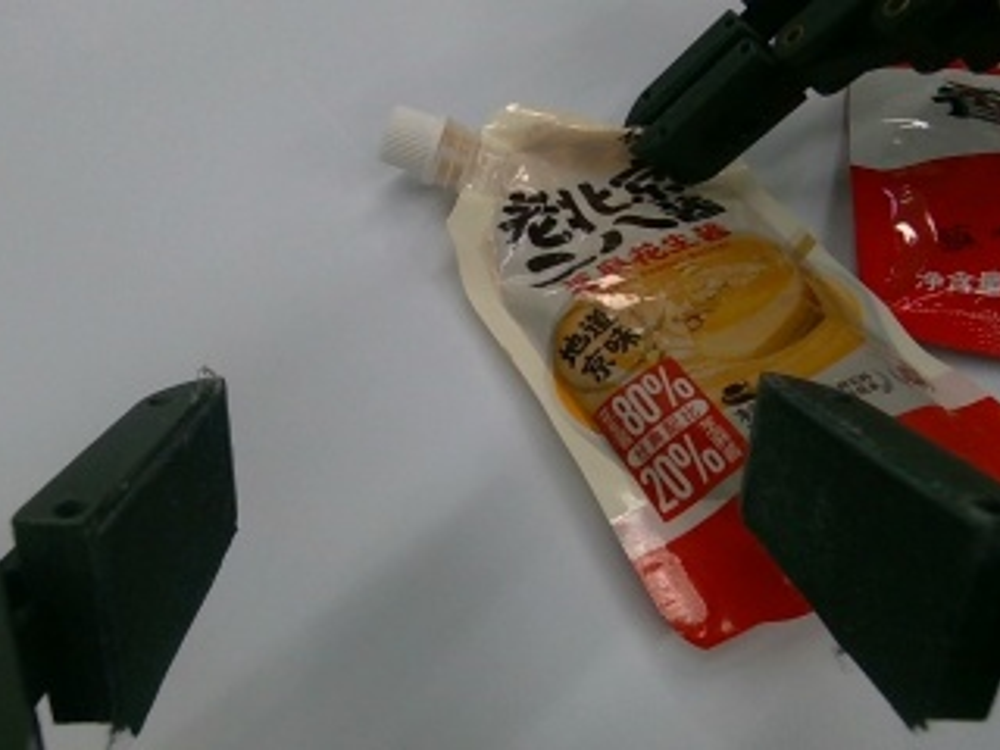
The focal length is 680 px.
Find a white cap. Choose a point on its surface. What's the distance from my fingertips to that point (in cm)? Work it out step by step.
Where the fingertips would meet: at (477, 419), depth ≈ 11.4 cm
White cap: at (410, 142), depth ≈ 20.2 cm
Ahead = object depth - fingertip depth = 20.2 - 11.4 = 8.8 cm
Right of the fingertips ≈ -1.2 cm
Down from the fingertips ≈ -7.7 cm
Straight-line distance = √(ahead² + right² + down²) = √(8.8² + (-1.2)² + (-7.7)²) = 11.8 cm
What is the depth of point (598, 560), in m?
0.147
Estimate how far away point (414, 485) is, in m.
0.160
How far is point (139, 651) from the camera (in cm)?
7.0
